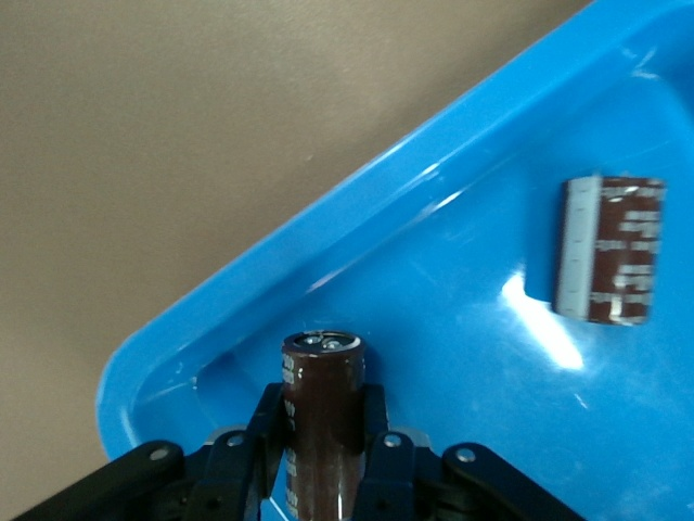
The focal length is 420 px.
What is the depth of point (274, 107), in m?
0.16
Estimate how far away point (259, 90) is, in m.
0.16
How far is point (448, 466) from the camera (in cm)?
10.7
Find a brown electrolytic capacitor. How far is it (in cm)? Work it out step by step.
Location: (611, 239)
Edge pixels: (602, 323), (616, 177)
Size in pixels = √((616 - 602)² + (323 - 177)²) = 147 px
Real size ≈ 4.5 cm
Distance from the camera = focal length × real size / size in pixels = 420 × 4.5 / 147 = 12.9 cm
